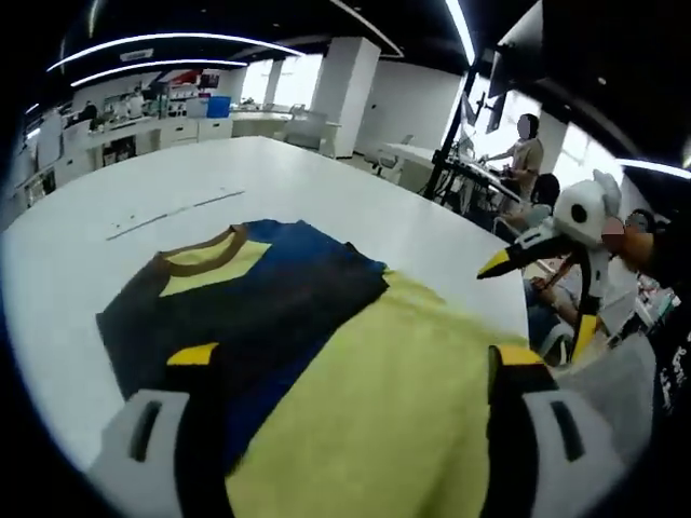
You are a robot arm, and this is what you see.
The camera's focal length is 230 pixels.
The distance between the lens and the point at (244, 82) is 156.0 inches.
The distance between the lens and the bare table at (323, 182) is 21.3 inches.
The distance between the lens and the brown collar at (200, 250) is 9.4 inches.
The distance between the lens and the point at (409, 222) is 18.5 inches.
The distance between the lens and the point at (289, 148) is 31.1 inches.
